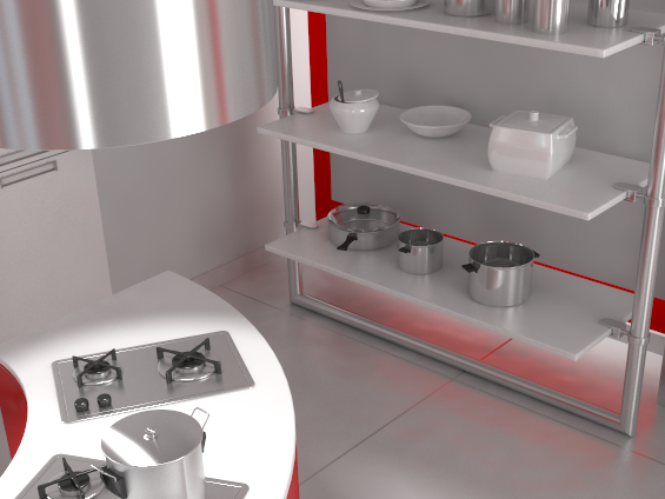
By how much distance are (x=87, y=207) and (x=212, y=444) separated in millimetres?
2262

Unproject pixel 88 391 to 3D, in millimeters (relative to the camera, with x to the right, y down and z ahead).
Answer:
(-580, 338, 2467)

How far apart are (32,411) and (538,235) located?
2344mm

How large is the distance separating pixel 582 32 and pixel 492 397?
1.46 meters

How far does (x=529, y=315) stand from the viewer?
3742 mm

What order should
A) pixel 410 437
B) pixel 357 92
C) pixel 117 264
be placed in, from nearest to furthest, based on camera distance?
pixel 410 437 → pixel 357 92 → pixel 117 264

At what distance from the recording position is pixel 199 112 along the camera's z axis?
5.72 ft

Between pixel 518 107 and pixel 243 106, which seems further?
pixel 518 107

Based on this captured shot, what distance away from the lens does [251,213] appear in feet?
16.6

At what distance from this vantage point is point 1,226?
402 cm

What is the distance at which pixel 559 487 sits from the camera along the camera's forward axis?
349 cm

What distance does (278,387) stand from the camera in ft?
8.09

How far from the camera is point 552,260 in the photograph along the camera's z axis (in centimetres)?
414

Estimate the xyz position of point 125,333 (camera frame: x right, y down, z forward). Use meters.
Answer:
(-0.54, 0.22, 2.73)

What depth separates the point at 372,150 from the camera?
3882 millimetres

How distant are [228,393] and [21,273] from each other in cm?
198

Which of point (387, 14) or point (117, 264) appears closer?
point (387, 14)

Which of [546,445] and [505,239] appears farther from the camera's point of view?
[505,239]

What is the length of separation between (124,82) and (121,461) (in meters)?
0.68

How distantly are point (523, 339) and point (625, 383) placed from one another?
1.36 ft

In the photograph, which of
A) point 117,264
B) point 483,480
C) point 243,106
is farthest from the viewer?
point 117,264

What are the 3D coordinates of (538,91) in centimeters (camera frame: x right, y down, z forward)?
(77, -59, 393)

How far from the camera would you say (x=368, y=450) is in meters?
3.72
